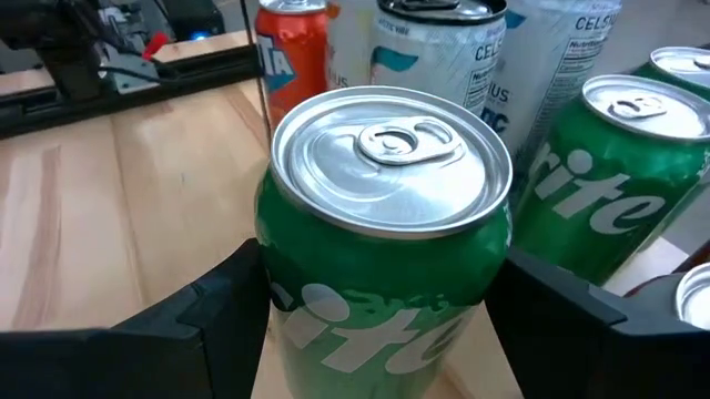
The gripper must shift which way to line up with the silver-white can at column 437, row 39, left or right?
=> right
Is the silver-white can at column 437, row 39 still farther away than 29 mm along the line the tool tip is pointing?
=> yes
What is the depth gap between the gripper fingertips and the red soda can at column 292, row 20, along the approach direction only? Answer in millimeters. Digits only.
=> 171
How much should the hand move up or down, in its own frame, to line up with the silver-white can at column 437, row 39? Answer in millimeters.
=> 64 up
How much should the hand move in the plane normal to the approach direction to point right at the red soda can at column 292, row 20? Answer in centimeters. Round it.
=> 5 to the left / 8 up
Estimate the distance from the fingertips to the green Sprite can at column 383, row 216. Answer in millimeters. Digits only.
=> 40
